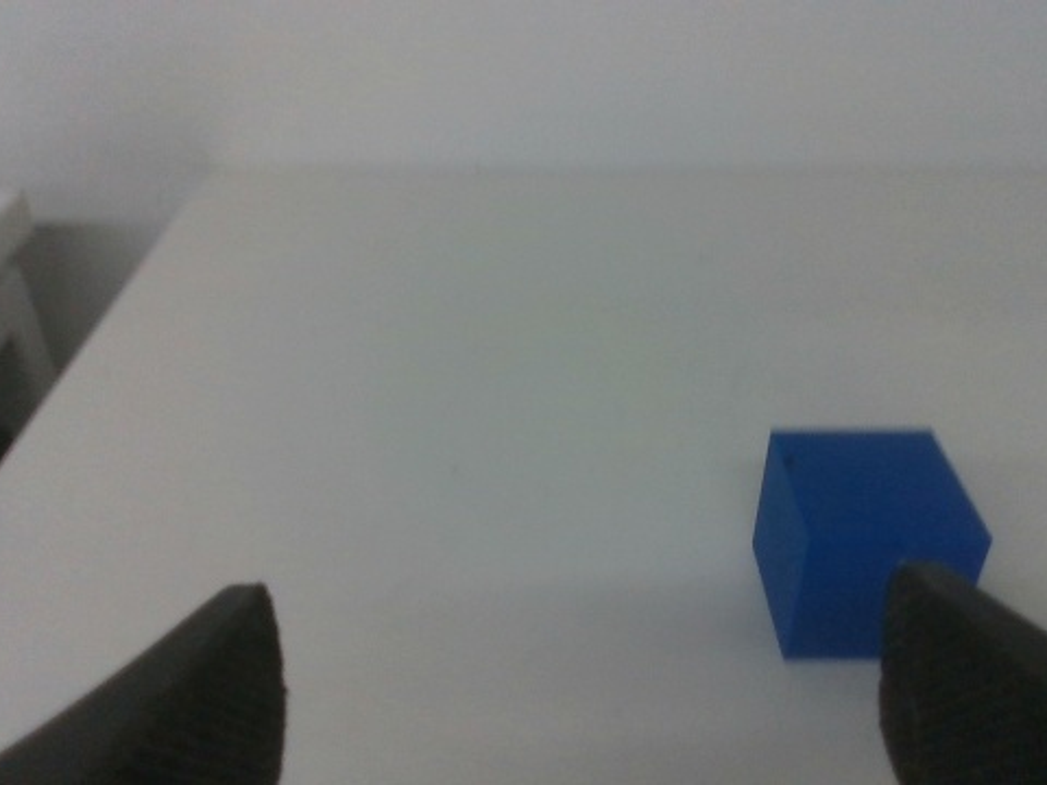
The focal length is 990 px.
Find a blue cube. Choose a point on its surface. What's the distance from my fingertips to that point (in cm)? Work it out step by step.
Where the fingertips would meet: pixel (590, 650), depth: about 11.9 cm
Blue cube: pixel (867, 509), depth: about 27.6 cm
Forward = object depth - fingertip depth = 27.6 - 11.9 = 15.7 cm
Right of the fingertips: about 8.2 cm
Down from the fingertips: about 0.1 cm
Total distance = sqrt(forward^2 + right^2 + down^2) = sqrt(15.7^2 + 8.2^2 + 0.1^2) = 17.7 cm
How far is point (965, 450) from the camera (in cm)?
38.1
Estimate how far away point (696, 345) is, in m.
0.447
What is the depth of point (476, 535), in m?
0.342
